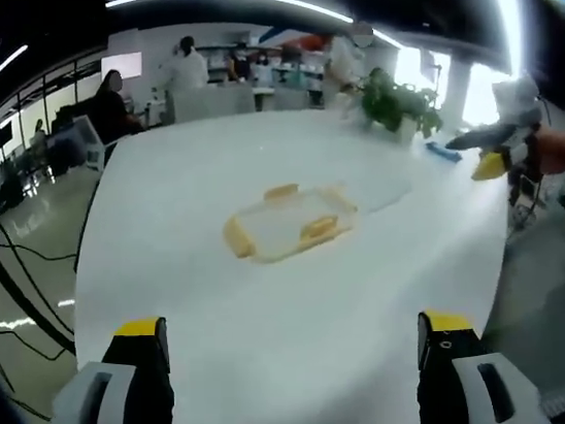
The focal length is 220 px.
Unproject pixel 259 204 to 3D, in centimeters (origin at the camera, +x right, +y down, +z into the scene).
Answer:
(-3.8, -1.2, 35.9)

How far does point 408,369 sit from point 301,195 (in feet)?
1.04

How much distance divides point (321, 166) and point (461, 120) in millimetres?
5420

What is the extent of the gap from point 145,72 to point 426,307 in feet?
15.63

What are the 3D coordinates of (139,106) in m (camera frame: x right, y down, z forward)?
(-2.603, -1.901, 2.999)

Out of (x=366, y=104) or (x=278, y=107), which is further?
(x=278, y=107)

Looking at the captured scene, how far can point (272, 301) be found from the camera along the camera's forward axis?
0.21m

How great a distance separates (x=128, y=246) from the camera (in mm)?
262

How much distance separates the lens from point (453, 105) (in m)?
3.49

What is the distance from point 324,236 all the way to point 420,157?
2.082 ft

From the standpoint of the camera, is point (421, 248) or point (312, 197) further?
point (312, 197)

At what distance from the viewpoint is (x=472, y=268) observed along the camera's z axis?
242 millimetres

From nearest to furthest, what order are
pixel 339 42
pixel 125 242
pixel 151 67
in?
1. pixel 125 242
2. pixel 339 42
3. pixel 151 67

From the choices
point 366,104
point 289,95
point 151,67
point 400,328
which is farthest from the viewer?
point 151,67

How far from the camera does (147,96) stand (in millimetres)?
3212

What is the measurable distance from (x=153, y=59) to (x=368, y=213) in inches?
183.35

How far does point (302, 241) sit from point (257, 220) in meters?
0.08

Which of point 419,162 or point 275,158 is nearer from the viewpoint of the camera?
point 275,158

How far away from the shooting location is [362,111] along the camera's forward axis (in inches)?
36.19

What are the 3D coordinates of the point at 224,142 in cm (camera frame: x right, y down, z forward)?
(-17.8, -20.9, 62.6)

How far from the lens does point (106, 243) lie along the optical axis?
0.853ft

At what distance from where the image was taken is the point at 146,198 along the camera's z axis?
1.197 ft

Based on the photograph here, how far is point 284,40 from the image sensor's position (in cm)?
422.2
